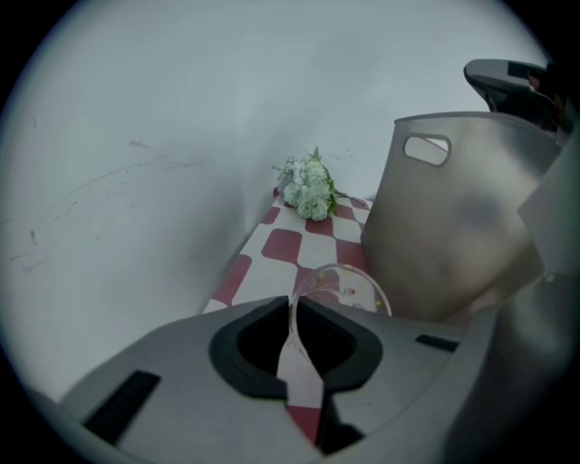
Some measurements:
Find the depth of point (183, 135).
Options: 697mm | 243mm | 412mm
243mm
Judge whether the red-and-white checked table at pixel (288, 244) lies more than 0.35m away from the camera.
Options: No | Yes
No
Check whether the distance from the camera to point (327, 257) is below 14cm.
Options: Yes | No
No
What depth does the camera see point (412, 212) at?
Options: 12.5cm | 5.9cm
12.5cm
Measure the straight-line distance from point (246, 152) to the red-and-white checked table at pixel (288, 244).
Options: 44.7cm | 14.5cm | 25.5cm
44.7cm
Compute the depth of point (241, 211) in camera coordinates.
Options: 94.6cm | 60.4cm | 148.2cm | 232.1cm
60.4cm
